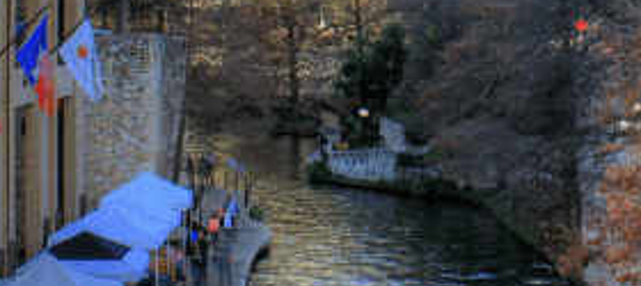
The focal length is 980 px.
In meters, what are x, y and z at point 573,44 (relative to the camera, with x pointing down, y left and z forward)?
(-2.83, -7.27, 27.44)

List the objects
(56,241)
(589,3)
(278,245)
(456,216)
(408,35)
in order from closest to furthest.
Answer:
(56,241), (589,3), (278,245), (456,216), (408,35)

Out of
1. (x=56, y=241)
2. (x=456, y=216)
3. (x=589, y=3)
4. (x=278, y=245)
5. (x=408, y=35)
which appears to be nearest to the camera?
(x=56, y=241)

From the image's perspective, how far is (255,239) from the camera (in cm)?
2992

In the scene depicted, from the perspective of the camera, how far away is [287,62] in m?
64.3

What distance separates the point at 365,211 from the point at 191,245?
46.4ft

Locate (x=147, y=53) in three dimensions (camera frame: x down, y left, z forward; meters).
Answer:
(-2.79, 5.34, 30.92)

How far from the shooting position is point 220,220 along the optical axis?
29158mm

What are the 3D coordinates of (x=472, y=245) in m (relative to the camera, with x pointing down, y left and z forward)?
(3.35, -4.96, 31.49)

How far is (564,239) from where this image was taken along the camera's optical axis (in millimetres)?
28226

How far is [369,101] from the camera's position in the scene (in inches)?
2134

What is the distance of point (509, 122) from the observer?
95.7 feet

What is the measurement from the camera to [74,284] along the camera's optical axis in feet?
53.5

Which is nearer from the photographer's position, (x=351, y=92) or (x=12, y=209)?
(x=12, y=209)

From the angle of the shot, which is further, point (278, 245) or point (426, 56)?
point (426, 56)

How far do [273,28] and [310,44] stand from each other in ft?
14.2

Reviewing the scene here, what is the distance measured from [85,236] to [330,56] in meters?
46.9

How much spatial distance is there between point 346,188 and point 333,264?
56.8ft

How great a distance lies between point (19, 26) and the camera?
80.6 feet

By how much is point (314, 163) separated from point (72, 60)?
93.1 ft

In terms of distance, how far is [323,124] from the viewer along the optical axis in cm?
6662

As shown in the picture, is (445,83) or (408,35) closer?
(445,83)

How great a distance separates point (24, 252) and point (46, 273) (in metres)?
7.14
